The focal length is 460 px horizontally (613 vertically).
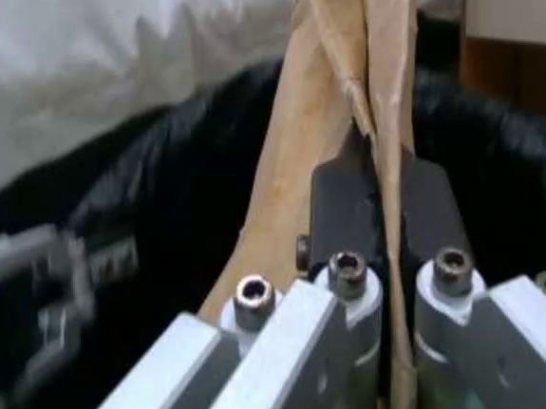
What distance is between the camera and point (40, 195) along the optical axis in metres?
0.561

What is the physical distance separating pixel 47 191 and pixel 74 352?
1.331 feet

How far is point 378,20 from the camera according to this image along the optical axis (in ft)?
0.394

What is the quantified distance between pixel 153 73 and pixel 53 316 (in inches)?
16.03

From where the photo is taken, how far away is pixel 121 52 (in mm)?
542

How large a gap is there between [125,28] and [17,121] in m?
0.133

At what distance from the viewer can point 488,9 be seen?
0.885 metres

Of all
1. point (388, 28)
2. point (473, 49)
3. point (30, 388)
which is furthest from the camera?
point (473, 49)

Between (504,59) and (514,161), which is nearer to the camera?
(514,161)

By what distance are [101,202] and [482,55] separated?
98.0 cm

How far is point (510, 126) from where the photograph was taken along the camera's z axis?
0.649 ft

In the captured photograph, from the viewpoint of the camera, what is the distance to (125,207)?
0.232 meters

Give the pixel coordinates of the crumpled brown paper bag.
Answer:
(348, 1)

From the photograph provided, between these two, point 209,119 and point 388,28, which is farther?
point 209,119

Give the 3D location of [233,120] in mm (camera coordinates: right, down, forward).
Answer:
(-21, -34, 252)

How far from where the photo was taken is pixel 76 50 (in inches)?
20.13

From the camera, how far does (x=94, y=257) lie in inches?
8.71

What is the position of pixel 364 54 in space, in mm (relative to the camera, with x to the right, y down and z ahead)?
(27, -33, 133)
